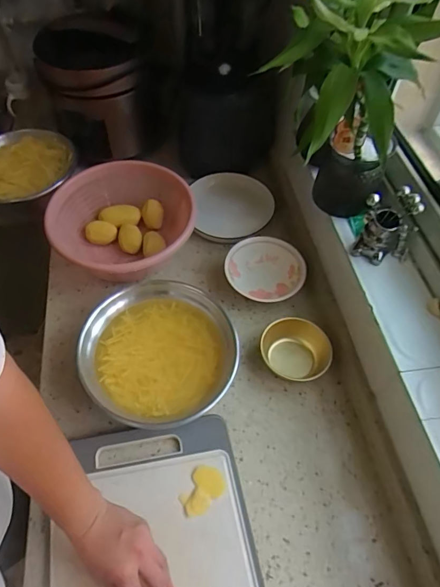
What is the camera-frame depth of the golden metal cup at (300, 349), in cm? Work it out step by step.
Edge pixels: (259, 349), (332, 349)
Real size across the line of sight ≈ 12.7 cm
Apparent size = 332 - 259 = 73 px
Focal length ≈ 410 px
Distance from the camera = focal length · real size / apparent size = 410 · 12.7 / 73 = 71.3 cm
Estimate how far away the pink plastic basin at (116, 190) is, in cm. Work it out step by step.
Edge pixels: (43, 221), (195, 221)
Real size across the line of sight ≈ 31.1 cm
Apparent size = 195 - 43 = 152 px
Distance from the camera = focal length · real size / apparent size = 410 · 31.1 / 152 = 83.9 cm
